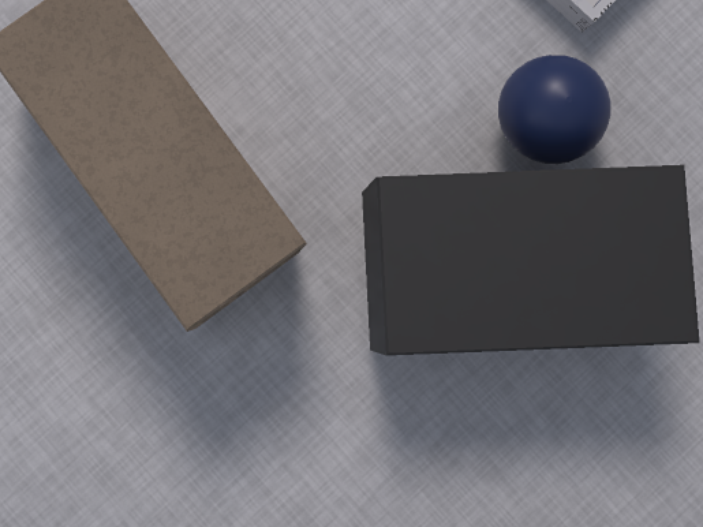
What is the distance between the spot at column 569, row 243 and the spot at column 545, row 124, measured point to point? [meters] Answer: 0.045
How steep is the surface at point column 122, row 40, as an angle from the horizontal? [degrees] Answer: 0
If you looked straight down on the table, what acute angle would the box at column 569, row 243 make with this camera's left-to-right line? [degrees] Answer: 3
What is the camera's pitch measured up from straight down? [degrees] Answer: 6
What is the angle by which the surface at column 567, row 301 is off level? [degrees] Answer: 0
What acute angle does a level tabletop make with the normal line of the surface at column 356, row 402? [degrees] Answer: 90
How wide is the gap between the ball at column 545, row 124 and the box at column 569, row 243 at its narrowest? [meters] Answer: 0.006
